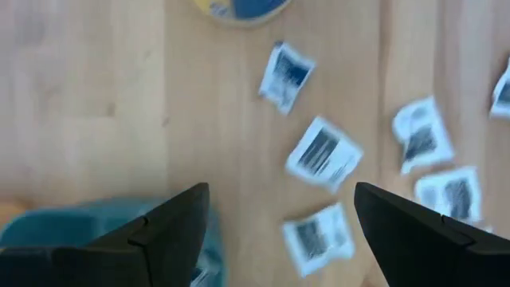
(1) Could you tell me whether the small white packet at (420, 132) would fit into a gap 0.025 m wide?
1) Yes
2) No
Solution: 2) No
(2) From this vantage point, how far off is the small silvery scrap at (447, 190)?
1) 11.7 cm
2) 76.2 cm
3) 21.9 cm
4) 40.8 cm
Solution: 3) 21.9 cm
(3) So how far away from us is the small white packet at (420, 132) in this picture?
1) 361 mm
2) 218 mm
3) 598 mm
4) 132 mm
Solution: 2) 218 mm
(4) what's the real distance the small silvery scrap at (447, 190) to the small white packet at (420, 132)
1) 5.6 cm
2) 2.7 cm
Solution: 1) 5.6 cm
